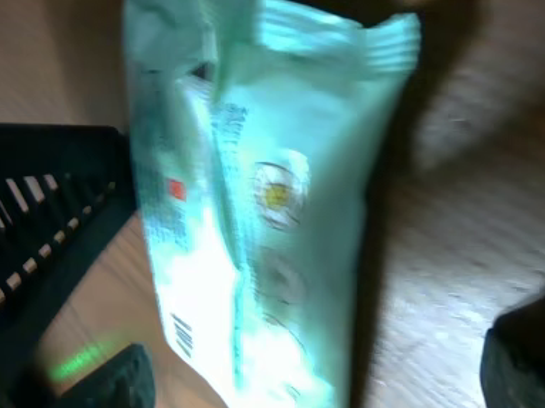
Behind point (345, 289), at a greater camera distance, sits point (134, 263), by 9.0 centimeters.
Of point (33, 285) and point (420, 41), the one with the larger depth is point (33, 285).
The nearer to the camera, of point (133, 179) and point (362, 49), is point (362, 49).
